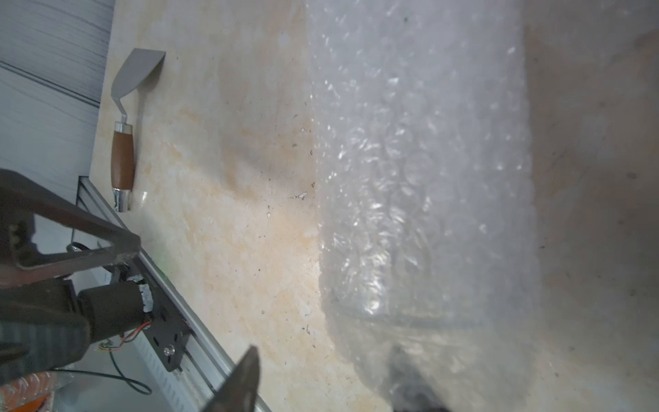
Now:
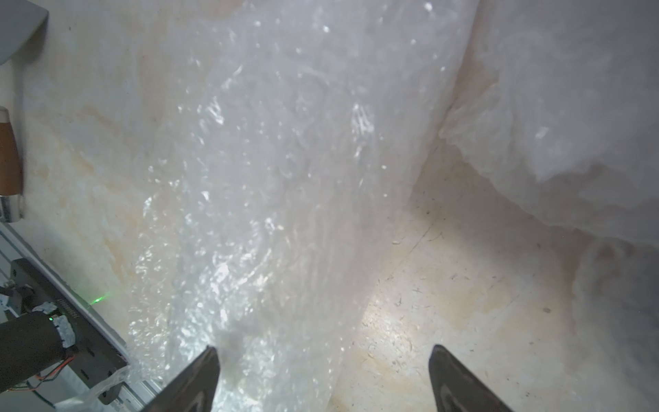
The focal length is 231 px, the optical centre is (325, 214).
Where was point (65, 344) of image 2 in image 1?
[145, 309]
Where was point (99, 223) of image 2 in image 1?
[181, 200]
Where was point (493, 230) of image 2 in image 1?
[541, 103]
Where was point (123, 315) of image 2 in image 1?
[190, 280]
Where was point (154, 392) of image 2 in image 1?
[210, 359]
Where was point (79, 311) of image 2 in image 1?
[158, 283]
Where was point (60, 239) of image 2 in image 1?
[152, 222]
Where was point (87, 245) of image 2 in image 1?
[170, 222]
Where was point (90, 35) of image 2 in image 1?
[190, 57]
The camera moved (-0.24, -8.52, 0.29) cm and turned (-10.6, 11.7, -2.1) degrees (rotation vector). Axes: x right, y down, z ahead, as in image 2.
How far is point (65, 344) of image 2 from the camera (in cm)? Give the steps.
In image 1: (145, 309)
Lens distortion: small, but non-square pixels can throw off triangulation
Depth: about 26.8 cm
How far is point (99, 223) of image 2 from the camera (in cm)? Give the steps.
In image 1: (181, 200)
Lens distortion: small
Corrected for the turn = (181, 200) rotated by (10.6, -11.7, 2.1) degrees = (99, 142)
Shift in y = 142 - 223 = -81 px
Pixels from centre = 142 - 214 = -72 px
Depth = (focal length * move down - pixels from centre * move ahead) / shift = (231 * (-8.52) - (-72) * 0.29) / (-81) = (-1968.12 - (-20.88)) / (-81) = -1947.24 / (-81) = 24.0 cm
